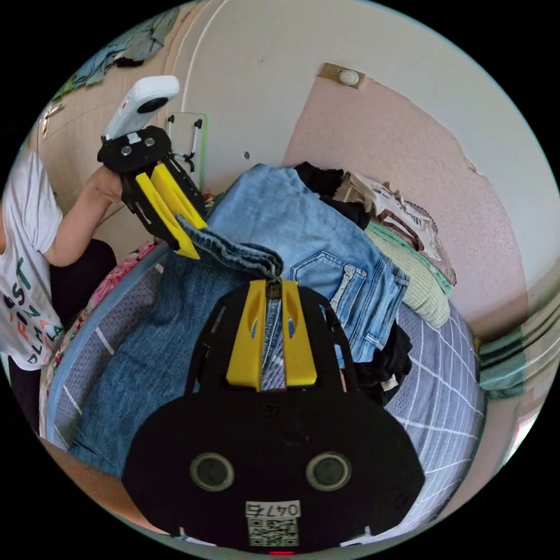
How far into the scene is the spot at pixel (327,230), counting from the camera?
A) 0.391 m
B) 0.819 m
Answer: A) 0.391 m
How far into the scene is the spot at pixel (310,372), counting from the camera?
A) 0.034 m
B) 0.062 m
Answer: B) 0.062 m
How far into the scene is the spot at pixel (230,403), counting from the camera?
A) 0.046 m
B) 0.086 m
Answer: A) 0.046 m
